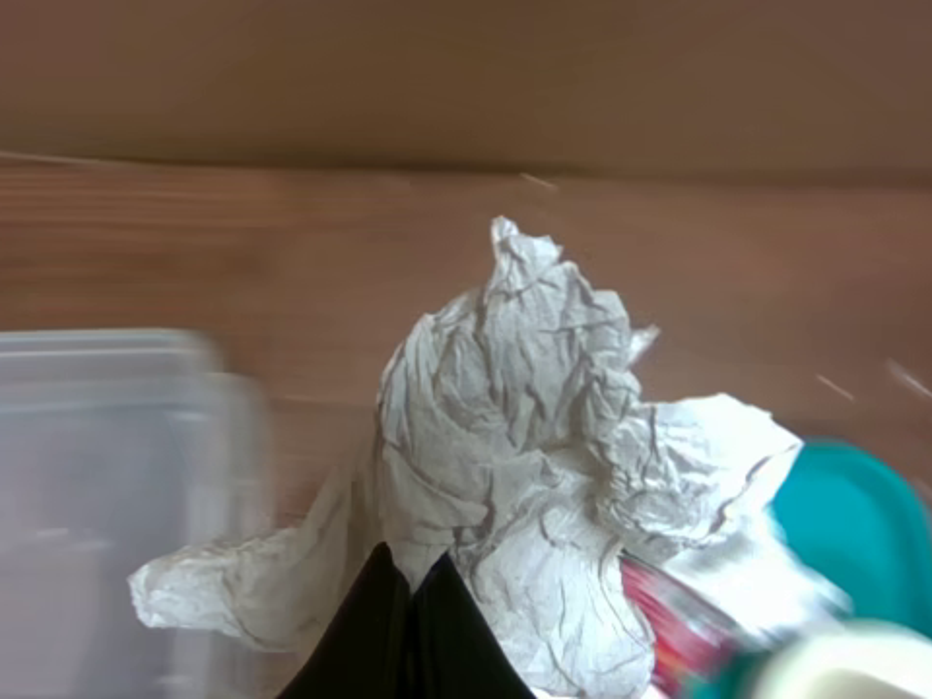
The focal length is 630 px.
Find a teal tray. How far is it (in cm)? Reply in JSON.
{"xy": [861, 531], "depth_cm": 35.1}
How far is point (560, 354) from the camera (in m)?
0.139
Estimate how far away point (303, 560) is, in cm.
13.4
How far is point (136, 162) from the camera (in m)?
0.413
